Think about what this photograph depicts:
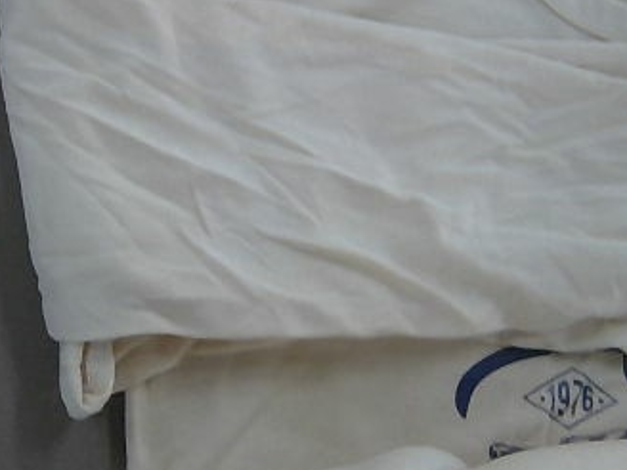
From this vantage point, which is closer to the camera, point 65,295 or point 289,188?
point 65,295

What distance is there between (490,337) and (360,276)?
2.25 inches

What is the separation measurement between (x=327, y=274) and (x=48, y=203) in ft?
0.34

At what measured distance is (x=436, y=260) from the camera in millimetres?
341

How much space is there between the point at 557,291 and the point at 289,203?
10.8 centimetres

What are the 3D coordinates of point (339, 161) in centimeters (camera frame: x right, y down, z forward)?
(1.0, -2.8, 33.4)

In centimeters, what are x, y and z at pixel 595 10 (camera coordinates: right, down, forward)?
(11.5, -9.2, 37.3)

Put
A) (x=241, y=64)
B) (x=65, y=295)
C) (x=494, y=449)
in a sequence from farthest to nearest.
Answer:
(x=494, y=449), (x=241, y=64), (x=65, y=295)

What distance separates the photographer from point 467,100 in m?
0.35

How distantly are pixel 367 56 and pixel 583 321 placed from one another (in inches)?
5.22

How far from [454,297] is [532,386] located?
0.158 feet

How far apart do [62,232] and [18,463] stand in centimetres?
8.2

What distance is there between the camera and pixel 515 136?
1.155ft

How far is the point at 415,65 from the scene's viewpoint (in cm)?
34.2

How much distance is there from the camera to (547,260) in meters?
0.35

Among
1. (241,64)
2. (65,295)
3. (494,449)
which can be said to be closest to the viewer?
(65,295)

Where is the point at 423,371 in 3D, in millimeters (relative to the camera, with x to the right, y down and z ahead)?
(41, 51, 344)

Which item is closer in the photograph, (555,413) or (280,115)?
(280,115)

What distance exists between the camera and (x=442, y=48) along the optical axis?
13.63 inches

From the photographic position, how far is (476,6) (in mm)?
356

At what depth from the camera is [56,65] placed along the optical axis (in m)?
0.30

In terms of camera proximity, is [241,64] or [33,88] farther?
[241,64]

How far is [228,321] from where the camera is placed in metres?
0.31
